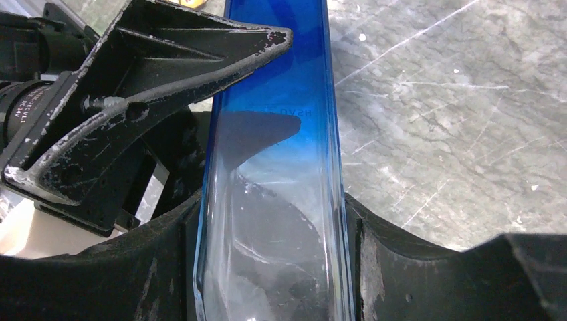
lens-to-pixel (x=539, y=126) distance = 263 millimeters.
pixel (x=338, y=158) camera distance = 128 millimeters.
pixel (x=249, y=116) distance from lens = 134 millimeters.
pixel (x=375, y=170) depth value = 331 millimeters.
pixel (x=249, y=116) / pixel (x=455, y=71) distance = 240 millimeters.
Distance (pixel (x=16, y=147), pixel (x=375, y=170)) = 300 millimeters.
